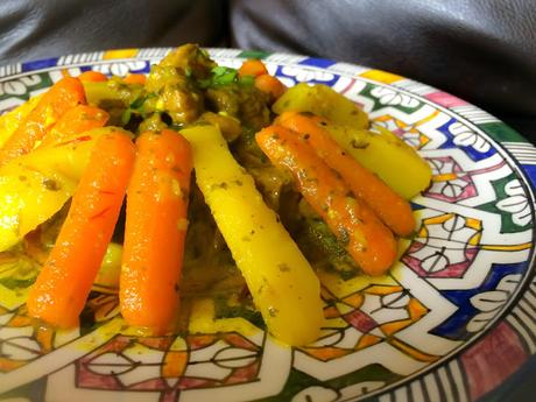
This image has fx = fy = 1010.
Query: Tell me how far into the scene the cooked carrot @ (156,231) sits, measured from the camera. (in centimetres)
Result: 35.1 centimetres
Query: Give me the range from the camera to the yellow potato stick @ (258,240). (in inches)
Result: 13.9 inches
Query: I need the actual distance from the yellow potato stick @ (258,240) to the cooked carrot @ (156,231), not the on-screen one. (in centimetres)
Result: 3.5 centimetres
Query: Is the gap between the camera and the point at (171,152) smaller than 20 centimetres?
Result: No
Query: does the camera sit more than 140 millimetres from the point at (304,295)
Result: Yes
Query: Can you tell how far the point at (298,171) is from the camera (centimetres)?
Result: 38.8 centimetres
